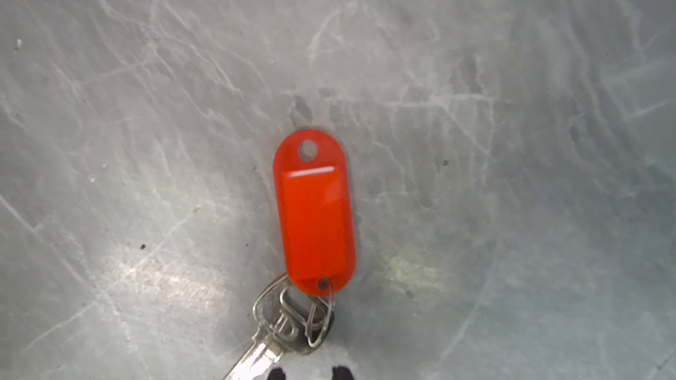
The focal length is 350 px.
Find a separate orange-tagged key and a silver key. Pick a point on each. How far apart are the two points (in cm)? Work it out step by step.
Separate orange-tagged key: at (312, 178), depth ≈ 10.4 cm
Silver key: at (281, 333), depth ≈ 11.6 cm
Offset in the image plane ≈ 4.9 cm
Depth offset = 11.6 − 10.4 = 1.2 cm
Distance = √(offset in the image plane² + depth offset²) = √(4.9² + 1.2²) = 5.0 cm
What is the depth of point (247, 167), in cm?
10.7
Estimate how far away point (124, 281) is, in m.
0.112
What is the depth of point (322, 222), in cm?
10.7
